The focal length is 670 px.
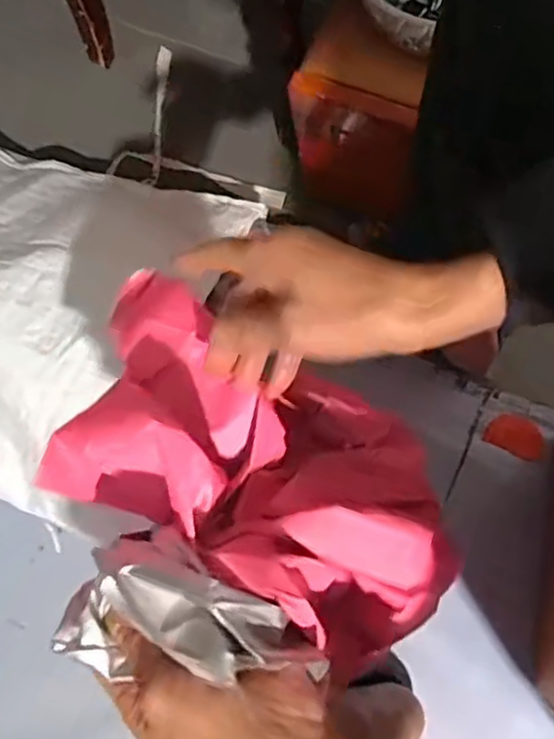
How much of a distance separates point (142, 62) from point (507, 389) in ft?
2.440

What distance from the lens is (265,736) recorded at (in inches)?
13.55

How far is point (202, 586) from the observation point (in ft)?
1.156

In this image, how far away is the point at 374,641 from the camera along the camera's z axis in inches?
19.11

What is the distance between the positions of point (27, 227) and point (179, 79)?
35.8cm

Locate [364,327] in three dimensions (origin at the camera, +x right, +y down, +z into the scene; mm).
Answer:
(45, -22, 334)

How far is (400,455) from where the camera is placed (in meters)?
0.577

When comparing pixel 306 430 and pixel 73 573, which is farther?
pixel 73 573

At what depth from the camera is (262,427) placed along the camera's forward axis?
17.73 inches

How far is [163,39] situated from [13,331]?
0.566 m

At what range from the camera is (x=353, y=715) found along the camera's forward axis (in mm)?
715

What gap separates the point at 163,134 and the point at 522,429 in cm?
67.6

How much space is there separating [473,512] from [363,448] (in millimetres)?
334

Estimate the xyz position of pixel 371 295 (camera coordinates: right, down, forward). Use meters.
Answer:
(0.049, -0.038, 0.333)

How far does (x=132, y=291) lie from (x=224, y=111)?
1.918 ft

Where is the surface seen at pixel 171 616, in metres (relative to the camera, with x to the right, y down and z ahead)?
(-0.049, 0.118, 0.347)

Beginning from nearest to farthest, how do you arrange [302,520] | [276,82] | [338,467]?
[302,520] < [338,467] < [276,82]

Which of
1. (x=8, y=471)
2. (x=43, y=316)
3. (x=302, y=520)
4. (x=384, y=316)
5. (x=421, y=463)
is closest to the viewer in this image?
(x=384, y=316)

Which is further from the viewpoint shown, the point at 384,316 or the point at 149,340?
the point at 149,340

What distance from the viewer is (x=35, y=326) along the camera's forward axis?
2.470ft

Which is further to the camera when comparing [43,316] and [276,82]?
[276,82]

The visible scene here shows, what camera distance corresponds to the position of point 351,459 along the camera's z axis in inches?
21.30

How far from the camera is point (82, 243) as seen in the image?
0.806m
